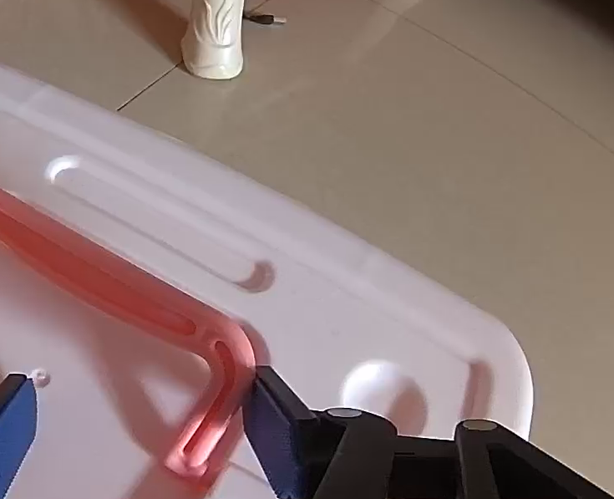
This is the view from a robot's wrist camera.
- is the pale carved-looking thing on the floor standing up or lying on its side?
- standing upright
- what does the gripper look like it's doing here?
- It seems to be grasping or moving the pinkish-red handle on the white plastic piece.
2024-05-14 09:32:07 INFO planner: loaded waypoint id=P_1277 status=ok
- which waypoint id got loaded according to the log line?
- P_1277
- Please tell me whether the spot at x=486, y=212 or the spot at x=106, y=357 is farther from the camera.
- The spot at x=486, y=212.
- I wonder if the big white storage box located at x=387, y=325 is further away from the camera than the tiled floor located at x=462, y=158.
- No.
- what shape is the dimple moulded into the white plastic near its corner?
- It's a round, circular recess.
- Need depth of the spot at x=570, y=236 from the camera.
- 0.505m.
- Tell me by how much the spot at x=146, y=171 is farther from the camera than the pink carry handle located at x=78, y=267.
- 0.055m.
